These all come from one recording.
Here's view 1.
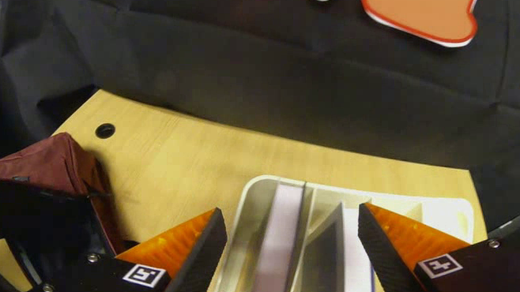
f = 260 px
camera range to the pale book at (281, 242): 23.8 centimeters
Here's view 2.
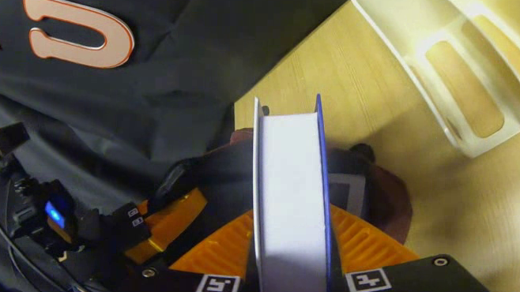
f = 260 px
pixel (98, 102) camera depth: 68.2 centimeters
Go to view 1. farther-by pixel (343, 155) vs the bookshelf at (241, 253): 18.0 centimeters
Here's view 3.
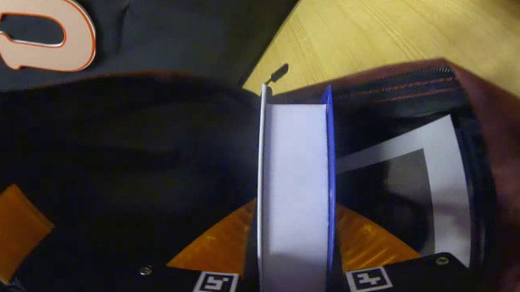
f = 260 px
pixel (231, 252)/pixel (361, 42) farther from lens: Pixel (361, 42)
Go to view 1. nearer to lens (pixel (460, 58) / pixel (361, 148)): Pixel (460, 58)
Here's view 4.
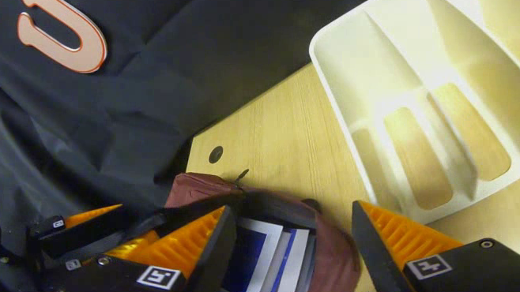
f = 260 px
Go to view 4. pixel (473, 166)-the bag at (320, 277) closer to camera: Pixel (473, 166)
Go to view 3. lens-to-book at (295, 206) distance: 10.6 centimeters
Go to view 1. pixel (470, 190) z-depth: 51.4 centimeters
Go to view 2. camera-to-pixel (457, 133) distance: 27.3 centimeters
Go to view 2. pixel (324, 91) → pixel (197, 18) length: 31.0 centimeters
